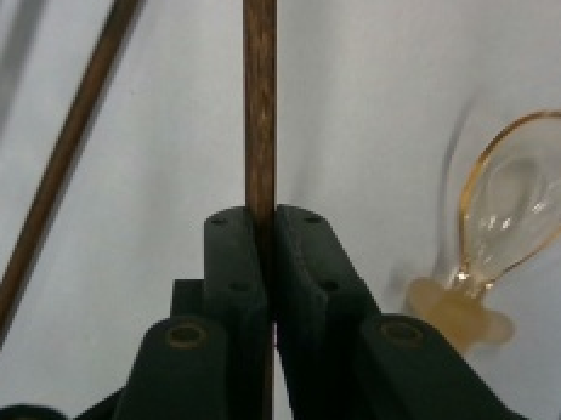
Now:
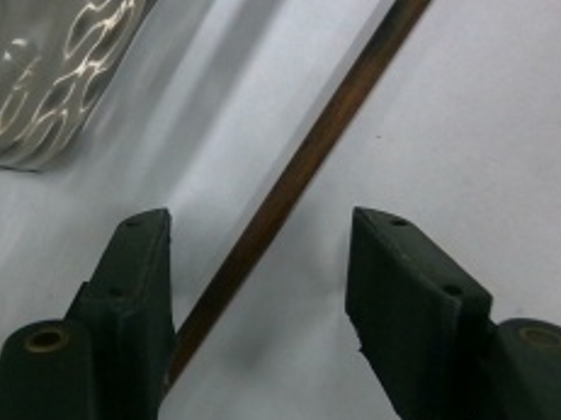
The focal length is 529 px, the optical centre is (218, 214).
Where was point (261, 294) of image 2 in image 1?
[68, 228]
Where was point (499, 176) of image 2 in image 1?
[230, 103]
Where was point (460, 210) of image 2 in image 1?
[205, 135]
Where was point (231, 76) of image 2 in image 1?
[17, 71]
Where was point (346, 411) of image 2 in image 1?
[150, 307]
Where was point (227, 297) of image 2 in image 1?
[44, 235]
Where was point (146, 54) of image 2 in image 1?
out of view
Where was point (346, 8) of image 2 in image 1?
[90, 4]
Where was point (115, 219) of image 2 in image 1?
out of view
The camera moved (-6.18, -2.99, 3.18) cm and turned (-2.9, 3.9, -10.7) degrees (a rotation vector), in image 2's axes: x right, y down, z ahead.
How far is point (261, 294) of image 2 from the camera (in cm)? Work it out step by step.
In image 1: (68, 228)
Lens distortion: small
Without the rotation = (68, 228) rotated by (2.9, -3.9, 10.7) degrees = (31, 169)
Disparity in x = 31 - 261 = -230 px
Pixels from centre = 31 - 218 = -187 px
Depth = (focal length · move right - pixels from centre · move ahead) / disparity = (529 · (-6.18) - (-187) · 3.18) / (-230) = (-3269.22 - (-594.66)) / (-230) = -2674.56 / (-230) = 11.6 cm
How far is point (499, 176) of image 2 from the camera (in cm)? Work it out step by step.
In image 1: (230, 103)
Lens distortion: small
Without the rotation = (230, 103) rotated by (2.9, -3.9, 10.7) degrees = (217, 76)
Disparity in x = 217 - 499 = -282 px
Pixels from centre = 217 - 218 = -1 px
Depth = (focal length · move right - pixels from centre · move ahead) / disparity = (529 · (-6.18) - (-1) · 3.18) / (-282) = (-3269.22 - (-3.18)) / (-282) = -3266.04 / (-282) = 11.6 cm
